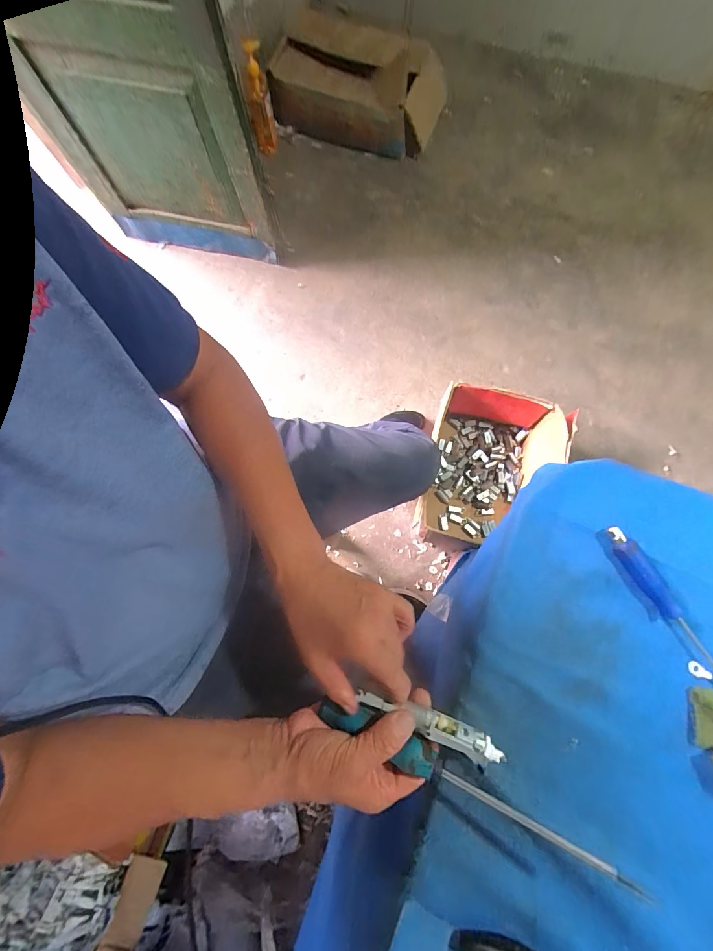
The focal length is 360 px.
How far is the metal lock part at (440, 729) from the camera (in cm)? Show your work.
Edges: (360, 691), (503, 761)
Physical size ~ 12.9 cm
Size in pixels = sqrt((503 - 360)**2 + (761 - 691)**2) = 159 px
Distance = focal length * physical size / size in pixels = 360 * 12.9 / 159 = 29.2 cm
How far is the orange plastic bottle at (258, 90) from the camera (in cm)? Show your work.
Edges: (246, 39), (269, 155)
Physical size ~ 39.6 cm
Size in pixels = sqrt((269 - 246)**2 + (155 - 39)**2) = 118 px
Distance = focal length * physical size / size in pixels = 360 * 39.6 / 118 = 120.8 cm
